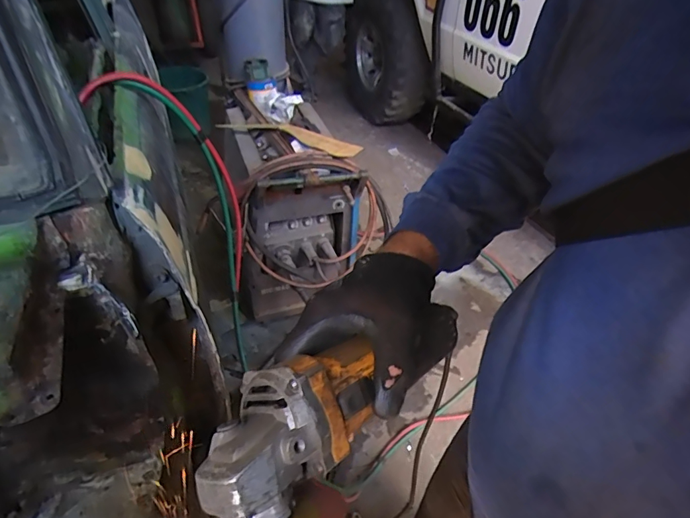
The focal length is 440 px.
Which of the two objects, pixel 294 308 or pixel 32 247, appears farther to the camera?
pixel 294 308

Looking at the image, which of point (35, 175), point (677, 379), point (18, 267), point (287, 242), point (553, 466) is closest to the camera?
point (677, 379)

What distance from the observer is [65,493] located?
373 mm

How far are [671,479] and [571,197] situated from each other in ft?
0.517

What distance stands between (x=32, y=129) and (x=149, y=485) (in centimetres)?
35.6

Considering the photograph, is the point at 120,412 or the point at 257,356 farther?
the point at 257,356

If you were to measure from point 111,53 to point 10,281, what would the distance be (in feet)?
2.743

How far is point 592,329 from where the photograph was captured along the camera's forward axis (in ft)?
0.833

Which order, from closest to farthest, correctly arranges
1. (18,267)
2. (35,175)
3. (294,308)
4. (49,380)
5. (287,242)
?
(49,380) → (18,267) → (35,175) → (287,242) → (294,308)

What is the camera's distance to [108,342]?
1.435ft

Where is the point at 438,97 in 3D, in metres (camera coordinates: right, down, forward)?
(0.570, -0.992, 2.683)

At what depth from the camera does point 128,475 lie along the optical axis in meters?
0.394

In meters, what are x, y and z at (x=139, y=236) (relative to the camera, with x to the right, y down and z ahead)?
(-0.236, -0.026, 0.502)

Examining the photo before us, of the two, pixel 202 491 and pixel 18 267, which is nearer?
pixel 202 491

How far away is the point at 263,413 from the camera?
26.7 cm

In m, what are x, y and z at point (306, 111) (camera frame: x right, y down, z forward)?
(-0.139, -0.539, 1.602)

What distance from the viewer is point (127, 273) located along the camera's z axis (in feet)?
1.538

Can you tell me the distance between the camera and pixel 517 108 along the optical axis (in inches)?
15.40

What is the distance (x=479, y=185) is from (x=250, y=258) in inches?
44.82

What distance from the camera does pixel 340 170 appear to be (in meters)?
1.292

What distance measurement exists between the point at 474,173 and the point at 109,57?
0.949 m

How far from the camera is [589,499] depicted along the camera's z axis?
266mm

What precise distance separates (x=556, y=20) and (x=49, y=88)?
489 mm
